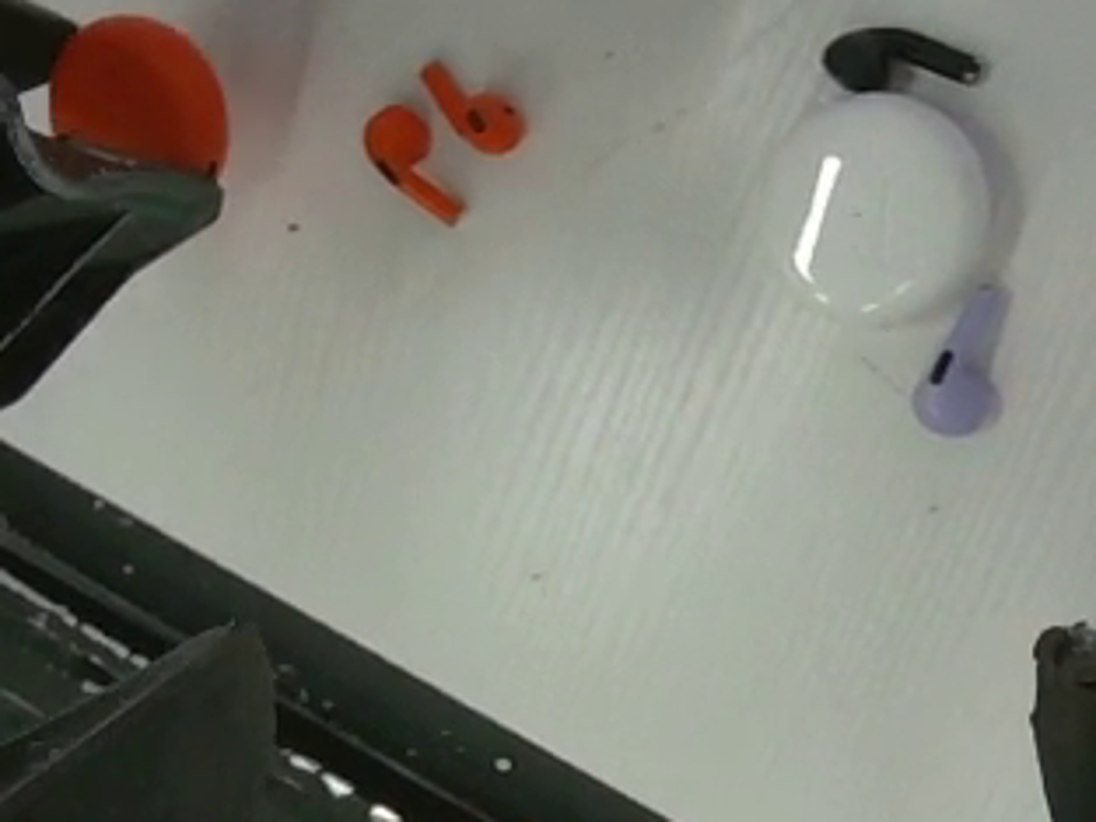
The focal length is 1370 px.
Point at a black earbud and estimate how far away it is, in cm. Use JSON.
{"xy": [863, 61], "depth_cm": 28.4}
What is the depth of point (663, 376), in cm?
32.8
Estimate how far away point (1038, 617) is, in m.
0.31
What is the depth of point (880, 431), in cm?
31.1
